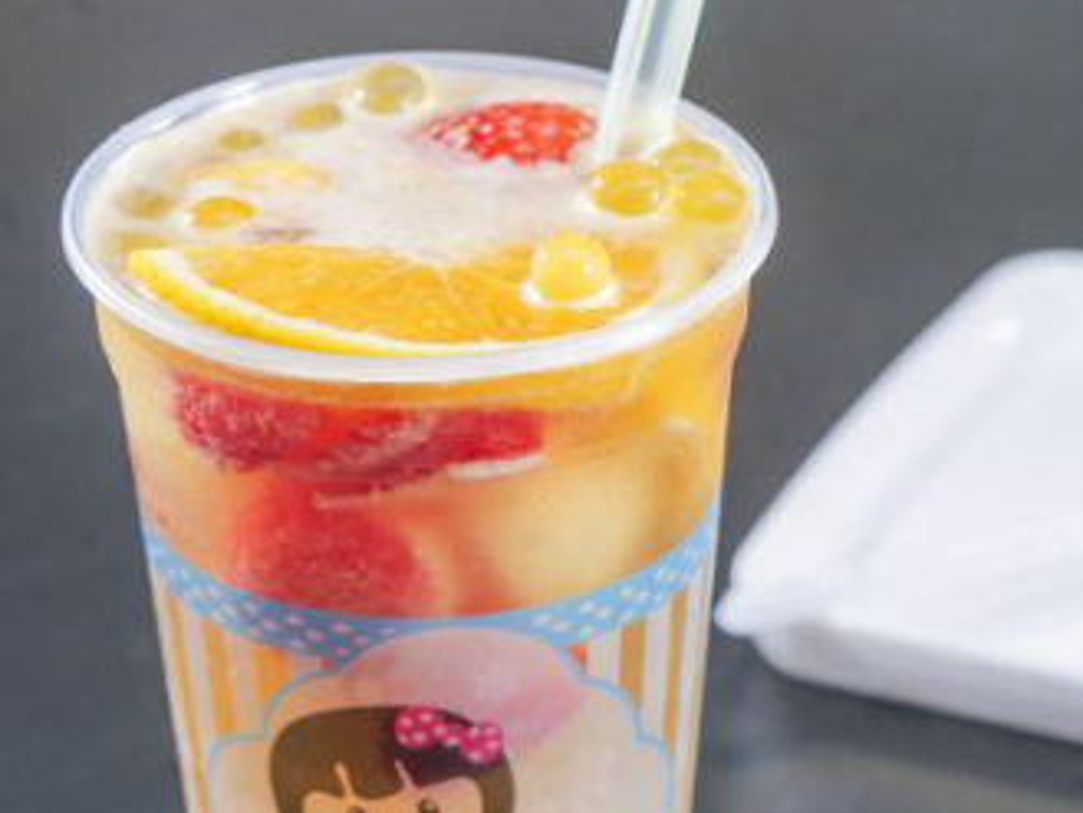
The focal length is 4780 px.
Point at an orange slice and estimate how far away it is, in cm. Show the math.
Location: (380, 297)
Endpoints: (130, 271), (656, 297)
Apparent span = √((656 - 130)² + (297 - 271)²) = 527 px
True span ≈ 6.7 cm
Distance = focal length · true span / apparent span = 4780 · 6.7 / 527 = 60.8 cm
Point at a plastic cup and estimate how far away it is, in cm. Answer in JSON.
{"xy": [439, 706], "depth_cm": 61.1}
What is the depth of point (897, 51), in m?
1.034
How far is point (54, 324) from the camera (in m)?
0.879
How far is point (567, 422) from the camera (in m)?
0.603
